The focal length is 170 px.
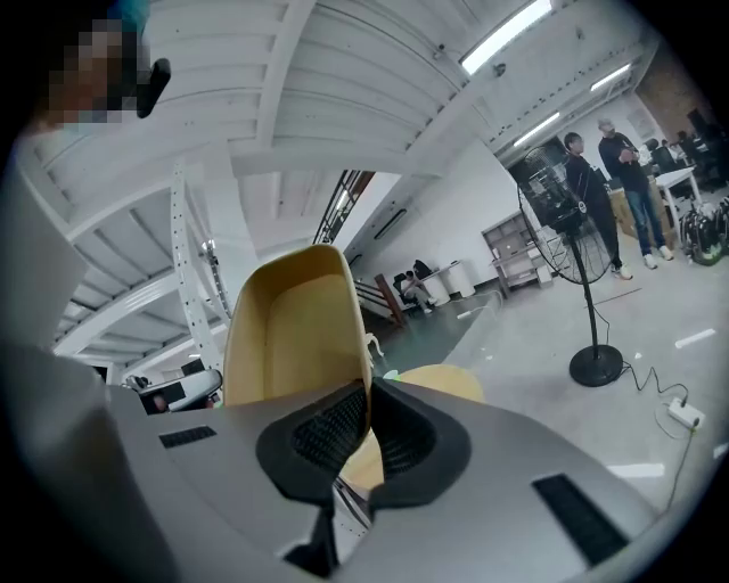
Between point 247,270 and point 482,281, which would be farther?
point 482,281

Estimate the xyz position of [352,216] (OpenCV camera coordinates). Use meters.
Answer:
(-0.414, -1.939, 4.039)

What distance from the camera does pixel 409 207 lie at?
14.176 feet

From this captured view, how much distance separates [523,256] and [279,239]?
8613 millimetres

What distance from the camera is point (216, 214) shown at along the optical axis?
2.799 ft

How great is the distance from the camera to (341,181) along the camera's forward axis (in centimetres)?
400.6

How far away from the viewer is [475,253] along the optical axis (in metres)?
3.528

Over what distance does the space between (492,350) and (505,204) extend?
2.832 metres

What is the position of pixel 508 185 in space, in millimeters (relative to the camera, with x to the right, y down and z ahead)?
(2658, -2113, 2436)

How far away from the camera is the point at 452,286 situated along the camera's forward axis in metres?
4.316

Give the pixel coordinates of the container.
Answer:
(294,331)

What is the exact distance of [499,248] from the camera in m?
3.035

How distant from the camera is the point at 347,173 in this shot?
3.972 m

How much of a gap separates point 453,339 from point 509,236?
2.575 m

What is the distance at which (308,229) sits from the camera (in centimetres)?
798.0

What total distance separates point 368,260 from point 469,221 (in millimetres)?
3875

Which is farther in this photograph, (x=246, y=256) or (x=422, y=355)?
(x=422, y=355)

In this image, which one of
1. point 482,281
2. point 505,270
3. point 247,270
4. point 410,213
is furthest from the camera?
point 410,213
